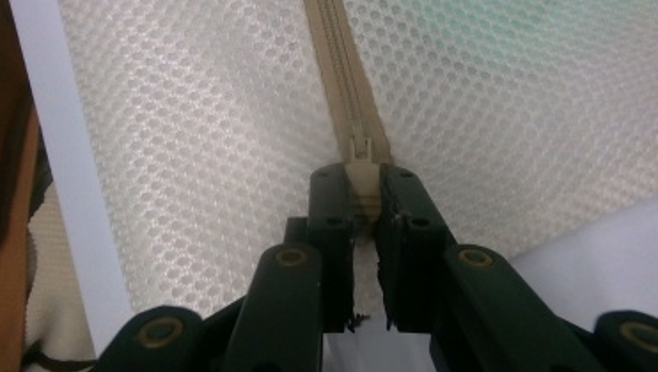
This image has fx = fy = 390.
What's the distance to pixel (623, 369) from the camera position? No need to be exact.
5 cm.
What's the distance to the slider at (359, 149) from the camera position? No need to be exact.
10 cm.
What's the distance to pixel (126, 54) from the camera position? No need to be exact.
13 cm.
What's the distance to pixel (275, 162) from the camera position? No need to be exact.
11 cm.
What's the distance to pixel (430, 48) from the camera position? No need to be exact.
13 cm.
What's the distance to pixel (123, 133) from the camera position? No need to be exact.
12 cm.
